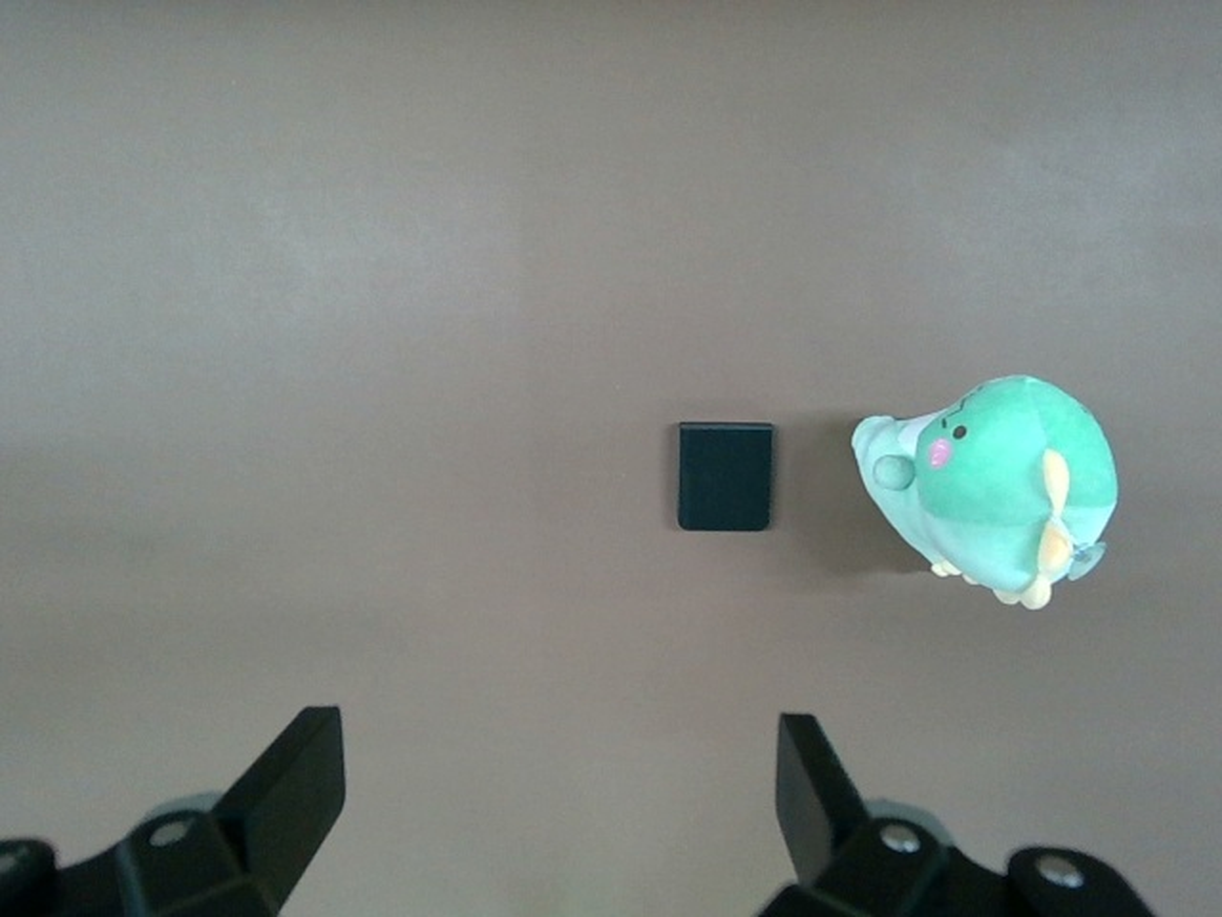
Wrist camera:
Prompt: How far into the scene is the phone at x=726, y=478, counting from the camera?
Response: Close to 22.6 in.

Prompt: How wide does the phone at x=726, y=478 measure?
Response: It's about 2.9 in across.

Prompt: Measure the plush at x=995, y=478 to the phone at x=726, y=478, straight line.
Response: I'd say 8.3 in.

